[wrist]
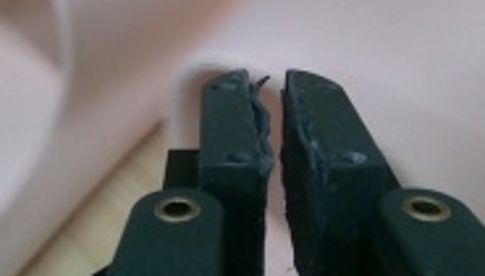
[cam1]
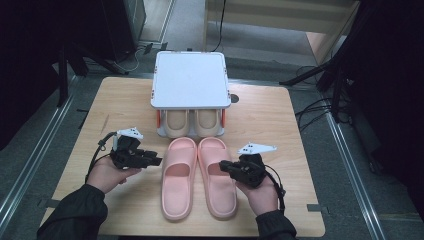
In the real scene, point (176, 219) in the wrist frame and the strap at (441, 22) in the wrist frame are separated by 106 millimetres, point to point.
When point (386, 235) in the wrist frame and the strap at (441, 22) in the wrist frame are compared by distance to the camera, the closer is point (386, 235) in the wrist frame.
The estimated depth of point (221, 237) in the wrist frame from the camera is 68 millimetres.
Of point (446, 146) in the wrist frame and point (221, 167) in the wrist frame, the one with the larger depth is point (446, 146) in the wrist frame.
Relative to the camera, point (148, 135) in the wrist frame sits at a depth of 223 millimetres.
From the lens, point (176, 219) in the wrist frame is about 71 millimetres away.
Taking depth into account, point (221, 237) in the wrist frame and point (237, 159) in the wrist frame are 15 millimetres apart.
